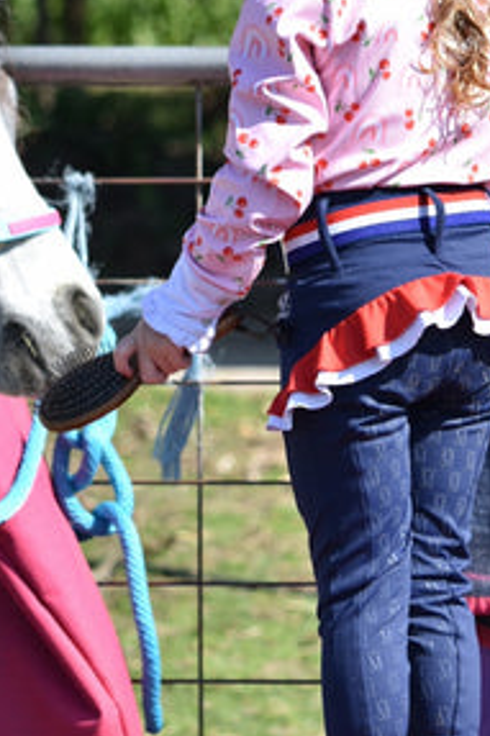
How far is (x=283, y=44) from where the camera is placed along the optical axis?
521cm

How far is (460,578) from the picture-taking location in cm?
568

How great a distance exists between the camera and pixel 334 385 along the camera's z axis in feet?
17.6

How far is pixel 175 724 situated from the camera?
1243 cm

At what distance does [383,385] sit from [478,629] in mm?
1136

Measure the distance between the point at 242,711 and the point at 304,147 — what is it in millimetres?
7634

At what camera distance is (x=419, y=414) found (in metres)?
5.60

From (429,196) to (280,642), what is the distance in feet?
27.7

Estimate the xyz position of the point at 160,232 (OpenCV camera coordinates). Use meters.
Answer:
(-0.40, -0.65, 20.57)

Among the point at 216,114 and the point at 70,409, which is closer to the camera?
the point at 70,409

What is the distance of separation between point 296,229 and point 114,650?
110 centimetres

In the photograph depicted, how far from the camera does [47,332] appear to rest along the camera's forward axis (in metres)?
6.20

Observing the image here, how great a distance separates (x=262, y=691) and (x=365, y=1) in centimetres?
822

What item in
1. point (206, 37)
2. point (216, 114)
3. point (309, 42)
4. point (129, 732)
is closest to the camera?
point (309, 42)

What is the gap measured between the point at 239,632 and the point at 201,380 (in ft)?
24.1

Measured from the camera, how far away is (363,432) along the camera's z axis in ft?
17.6

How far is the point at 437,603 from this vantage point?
5.57m

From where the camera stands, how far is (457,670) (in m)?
5.55

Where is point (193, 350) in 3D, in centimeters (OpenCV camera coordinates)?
(-7, -2, 549)

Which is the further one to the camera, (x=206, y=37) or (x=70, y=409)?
(x=206, y=37)

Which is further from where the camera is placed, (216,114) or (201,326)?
(216,114)

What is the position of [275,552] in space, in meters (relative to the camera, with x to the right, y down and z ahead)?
(0.11, 0.67, 15.57)

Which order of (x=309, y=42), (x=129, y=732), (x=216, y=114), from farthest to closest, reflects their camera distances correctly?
(x=216, y=114) → (x=129, y=732) → (x=309, y=42)
